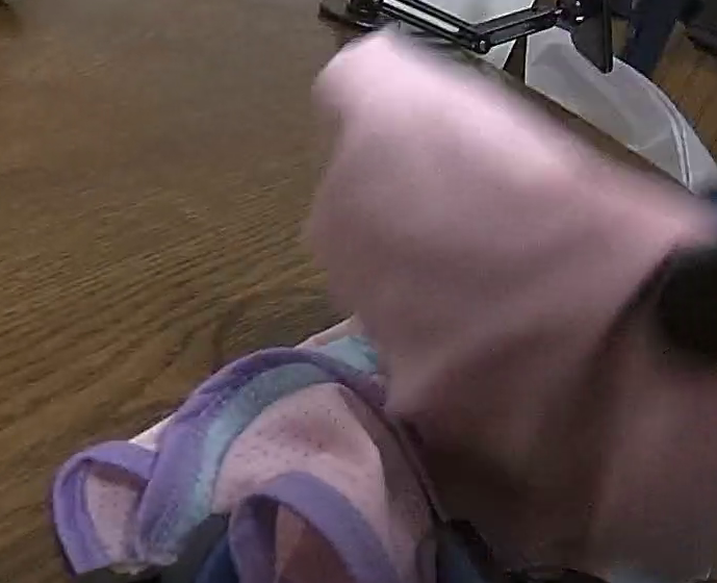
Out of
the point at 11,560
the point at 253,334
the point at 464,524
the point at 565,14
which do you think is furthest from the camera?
the point at 565,14

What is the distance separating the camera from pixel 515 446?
119mm

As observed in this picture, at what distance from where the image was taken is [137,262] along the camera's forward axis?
0.243m

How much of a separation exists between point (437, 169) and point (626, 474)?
5.4cm

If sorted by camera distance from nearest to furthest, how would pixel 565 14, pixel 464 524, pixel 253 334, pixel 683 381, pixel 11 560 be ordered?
1. pixel 683 381
2. pixel 464 524
3. pixel 11 560
4. pixel 253 334
5. pixel 565 14

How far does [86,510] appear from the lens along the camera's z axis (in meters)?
0.157

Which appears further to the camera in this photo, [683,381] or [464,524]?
[464,524]

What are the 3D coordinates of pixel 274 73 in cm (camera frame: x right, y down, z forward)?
(-4.5, -11.8, 40.6)

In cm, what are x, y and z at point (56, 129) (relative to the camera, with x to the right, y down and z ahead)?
(-12.4, -6.8, 29.9)

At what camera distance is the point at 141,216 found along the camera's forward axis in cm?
26.4

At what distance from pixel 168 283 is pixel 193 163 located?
0.081 meters

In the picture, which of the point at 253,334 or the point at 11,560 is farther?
the point at 253,334

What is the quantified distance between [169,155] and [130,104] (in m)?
0.048

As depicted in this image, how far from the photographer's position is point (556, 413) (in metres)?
0.113

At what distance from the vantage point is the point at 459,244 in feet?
0.377

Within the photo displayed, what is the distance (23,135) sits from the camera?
11.26 inches

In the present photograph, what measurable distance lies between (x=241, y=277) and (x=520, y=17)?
0.418m

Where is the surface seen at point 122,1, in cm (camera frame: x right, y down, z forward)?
(-14.5, -18.3, 44.4)

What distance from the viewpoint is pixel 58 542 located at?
0.153 metres

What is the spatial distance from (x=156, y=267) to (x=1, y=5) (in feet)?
0.857

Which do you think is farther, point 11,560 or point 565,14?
point 565,14

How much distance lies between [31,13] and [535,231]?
390mm

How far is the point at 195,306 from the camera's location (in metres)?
0.234
